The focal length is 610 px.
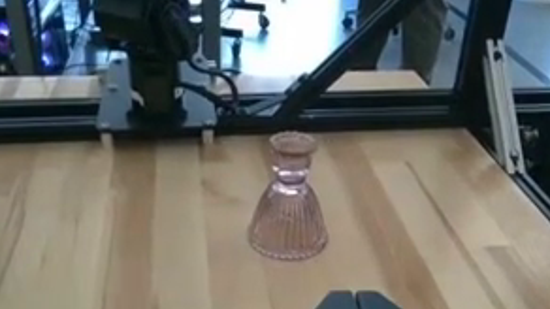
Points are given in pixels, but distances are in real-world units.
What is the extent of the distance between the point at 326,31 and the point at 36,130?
298.5cm

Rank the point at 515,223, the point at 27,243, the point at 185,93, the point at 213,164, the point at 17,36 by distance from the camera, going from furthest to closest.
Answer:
the point at 17,36
the point at 185,93
the point at 213,164
the point at 515,223
the point at 27,243

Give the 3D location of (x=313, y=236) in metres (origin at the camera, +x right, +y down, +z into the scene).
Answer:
(0.033, 0.070, 0.515)

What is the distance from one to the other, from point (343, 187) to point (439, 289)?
16.7cm

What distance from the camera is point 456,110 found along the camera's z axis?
734mm

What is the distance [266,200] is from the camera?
51.7cm

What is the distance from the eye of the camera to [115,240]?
526 mm

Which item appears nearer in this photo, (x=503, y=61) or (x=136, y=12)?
(x=136, y=12)

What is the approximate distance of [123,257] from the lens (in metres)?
0.51

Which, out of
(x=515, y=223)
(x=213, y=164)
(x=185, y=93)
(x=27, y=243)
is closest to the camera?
(x=27, y=243)

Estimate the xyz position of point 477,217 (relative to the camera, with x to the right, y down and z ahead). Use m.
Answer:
(0.192, 0.060, 0.568)

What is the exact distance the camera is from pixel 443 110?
0.74m

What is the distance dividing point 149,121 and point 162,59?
0.226 feet

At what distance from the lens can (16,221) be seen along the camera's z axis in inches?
21.51

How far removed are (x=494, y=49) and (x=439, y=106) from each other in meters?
0.09

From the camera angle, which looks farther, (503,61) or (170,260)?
(503,61)

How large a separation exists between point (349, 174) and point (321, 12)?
3360mm

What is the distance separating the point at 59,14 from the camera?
8.569 ft

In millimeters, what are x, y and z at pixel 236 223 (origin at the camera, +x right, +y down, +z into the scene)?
(-35, 63, 554)

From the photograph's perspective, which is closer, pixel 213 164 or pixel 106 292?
pixel 106 292

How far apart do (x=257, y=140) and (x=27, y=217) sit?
0.26 meters

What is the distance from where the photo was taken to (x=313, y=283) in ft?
1.57

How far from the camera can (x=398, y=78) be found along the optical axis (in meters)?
0.84
